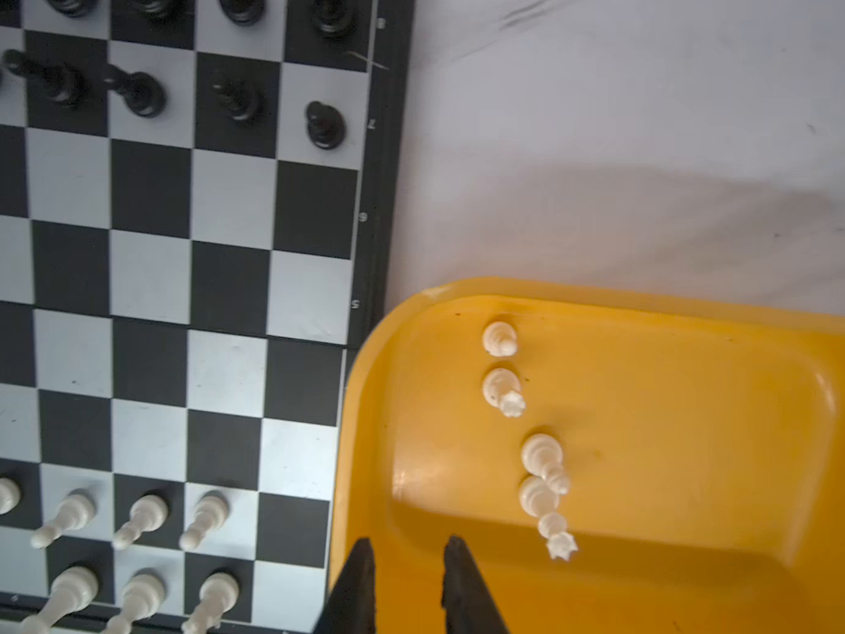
Left/right direction to push the board seen at (109, 281) to the yellow tray seen at (784, 507): right.
In image terms, the vertical direction the board seen at (109, 281) must move to reach the yellow tray seen at (784, 507) is down.
